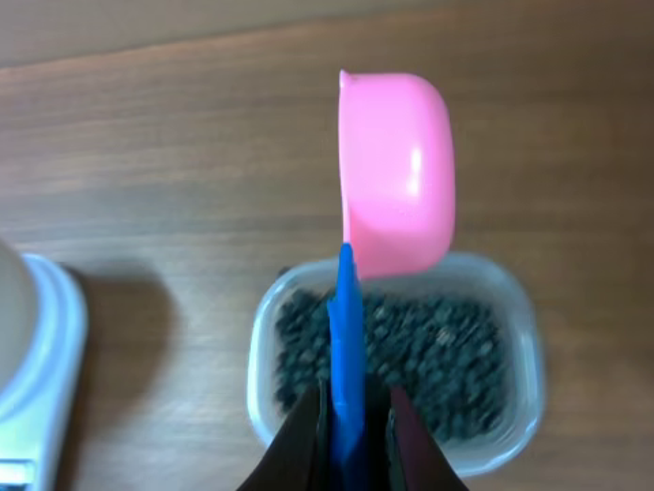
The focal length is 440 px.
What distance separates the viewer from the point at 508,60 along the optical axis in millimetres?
380

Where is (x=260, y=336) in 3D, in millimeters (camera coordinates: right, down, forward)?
(-38, 53, 263)

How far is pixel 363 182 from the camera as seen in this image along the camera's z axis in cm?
12.0

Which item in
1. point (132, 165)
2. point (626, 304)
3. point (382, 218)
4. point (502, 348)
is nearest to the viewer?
point (382, 218)

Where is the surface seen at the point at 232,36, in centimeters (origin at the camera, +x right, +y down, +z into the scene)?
(-9.8, -22.0, 47.0)

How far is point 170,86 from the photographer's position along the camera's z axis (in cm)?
46.3

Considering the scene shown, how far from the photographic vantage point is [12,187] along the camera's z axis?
1.516ft

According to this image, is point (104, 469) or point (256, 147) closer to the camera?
point (104, 469)

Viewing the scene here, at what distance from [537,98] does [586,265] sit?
150 millimetres

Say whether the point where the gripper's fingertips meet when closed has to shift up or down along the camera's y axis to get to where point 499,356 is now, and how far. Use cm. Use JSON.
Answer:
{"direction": "down", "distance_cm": 3.3}

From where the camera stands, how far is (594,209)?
31.5 cm

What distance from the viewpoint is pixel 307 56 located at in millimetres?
436

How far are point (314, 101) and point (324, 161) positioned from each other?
0.067 meters

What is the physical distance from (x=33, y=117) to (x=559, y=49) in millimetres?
534

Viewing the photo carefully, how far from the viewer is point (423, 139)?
12.0 centimetres

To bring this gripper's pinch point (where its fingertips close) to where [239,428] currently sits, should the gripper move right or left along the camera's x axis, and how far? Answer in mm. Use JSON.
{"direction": "left", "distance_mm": 69}

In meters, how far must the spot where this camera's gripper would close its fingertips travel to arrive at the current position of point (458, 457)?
0.159

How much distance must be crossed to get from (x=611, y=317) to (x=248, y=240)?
278 millimetres

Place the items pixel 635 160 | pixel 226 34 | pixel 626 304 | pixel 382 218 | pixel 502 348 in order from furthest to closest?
pixel 226 34
pixel 635 160
pixel 626 304
pixel 502 348
pixel 382 218

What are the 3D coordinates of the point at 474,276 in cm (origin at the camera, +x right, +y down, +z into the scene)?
(8.7, 1.8, 25.3)

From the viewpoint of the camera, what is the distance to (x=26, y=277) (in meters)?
0.339

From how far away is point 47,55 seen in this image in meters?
0.518

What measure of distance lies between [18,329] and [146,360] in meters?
0.087

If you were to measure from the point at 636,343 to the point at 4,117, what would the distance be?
63.6cm

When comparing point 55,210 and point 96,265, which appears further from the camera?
point 55,210

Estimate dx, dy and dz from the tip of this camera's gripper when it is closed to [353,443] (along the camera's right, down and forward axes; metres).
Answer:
(-0.002, -0.001, -0.019)

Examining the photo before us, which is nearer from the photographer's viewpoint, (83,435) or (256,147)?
(83,435)
